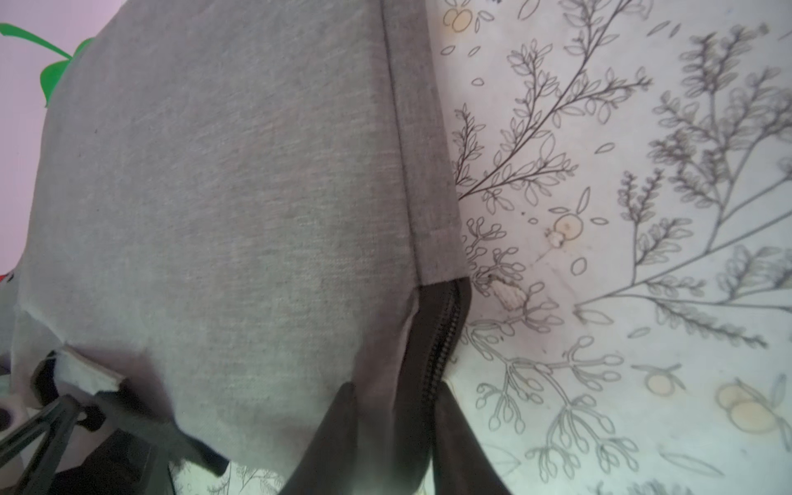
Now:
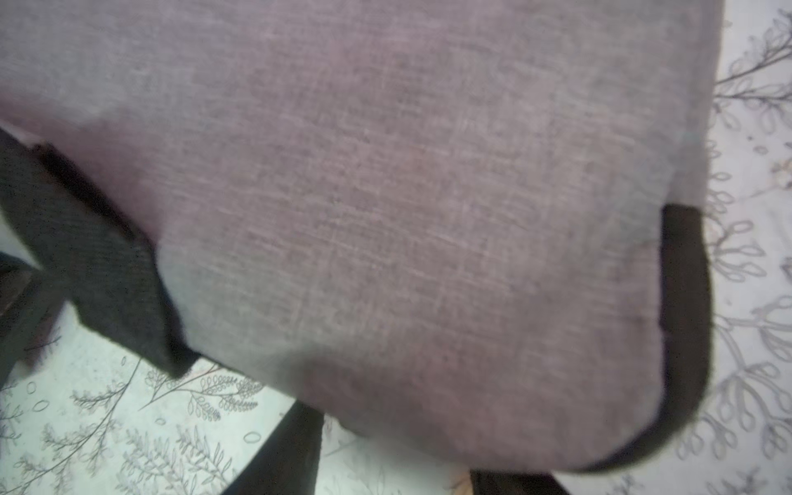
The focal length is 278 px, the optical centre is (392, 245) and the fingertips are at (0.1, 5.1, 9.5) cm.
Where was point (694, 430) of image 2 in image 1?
[548, 456]
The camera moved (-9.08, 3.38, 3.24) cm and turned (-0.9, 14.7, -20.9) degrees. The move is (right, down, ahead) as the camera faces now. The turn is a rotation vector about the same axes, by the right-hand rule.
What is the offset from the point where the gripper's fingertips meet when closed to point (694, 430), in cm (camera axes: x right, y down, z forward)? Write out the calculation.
Same point in image 1: (548, 456)
Lens distortion: small
Corrected for the turn = (548, 456) rotated by (0.9, -14.7, 20.9) degrees = (390, 461)
Disparity in x = 390 − 694 = -304 px
Pixels from centre = 390 − 392 = -2 px
Depth = (focal length × move right − pixels from centre × move ahead) / disparity = (278 × (-9.08) − (-2) × 3.24) / (-304) = (-2524.24 − (-6.48)) / (-304) = -2517.76 / (-304) = 8.3 cm
Right of the camera ≈ 9.0 cm
Down from the camera ≈ 5.2 cm
From the fingertips = (right, down, depth) − fingertips = (9.0, 5.2, 8.3) − (0.1, 5.1, 9.5) = (8.9, 0.1, -1.2) cm
Is that point where the fingertips would close? no
